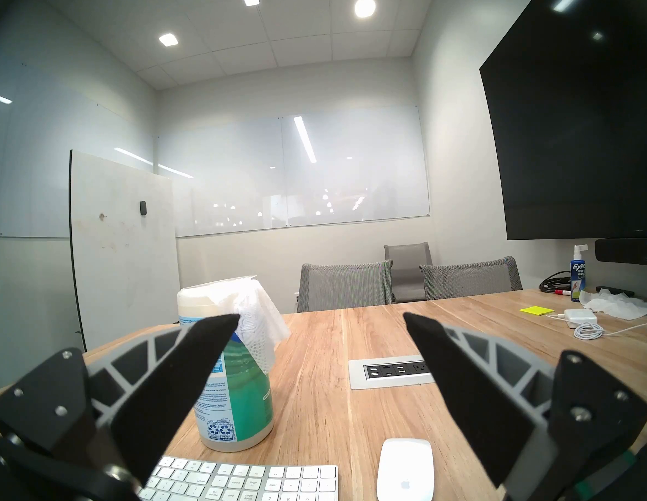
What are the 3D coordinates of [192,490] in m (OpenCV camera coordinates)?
(-0.138, 0.257, 0.231)

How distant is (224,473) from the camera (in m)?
0.260

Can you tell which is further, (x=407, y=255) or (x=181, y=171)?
(x=181, y=171)

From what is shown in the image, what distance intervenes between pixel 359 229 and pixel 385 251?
350mm

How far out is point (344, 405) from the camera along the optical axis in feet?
1.333

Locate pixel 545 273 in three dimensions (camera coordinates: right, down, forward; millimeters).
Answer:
(1082, 116, 1171)

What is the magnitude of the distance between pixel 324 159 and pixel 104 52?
8.007ft

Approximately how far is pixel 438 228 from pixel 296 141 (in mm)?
1721

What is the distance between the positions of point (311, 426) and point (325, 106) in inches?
118.80

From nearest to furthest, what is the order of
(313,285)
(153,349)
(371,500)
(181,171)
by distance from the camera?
(153,349) → (371,500) → (313,285) → (181,171)

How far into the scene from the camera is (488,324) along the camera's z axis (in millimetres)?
694

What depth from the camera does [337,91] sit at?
276.8 centimetres

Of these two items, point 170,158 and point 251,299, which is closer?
point 251,299

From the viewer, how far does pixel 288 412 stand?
399 mm

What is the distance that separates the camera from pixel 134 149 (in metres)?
2.515

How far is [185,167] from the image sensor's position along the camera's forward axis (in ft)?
9.509

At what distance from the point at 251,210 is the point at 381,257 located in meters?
1.468

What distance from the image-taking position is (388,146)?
2.737 meters

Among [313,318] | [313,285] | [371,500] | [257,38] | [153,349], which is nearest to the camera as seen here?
[153,349]

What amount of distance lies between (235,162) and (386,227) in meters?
1.773

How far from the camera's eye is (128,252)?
2.049 meters

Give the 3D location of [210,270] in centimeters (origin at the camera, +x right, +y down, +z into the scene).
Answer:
(-125.5, 21.7, 288.6)
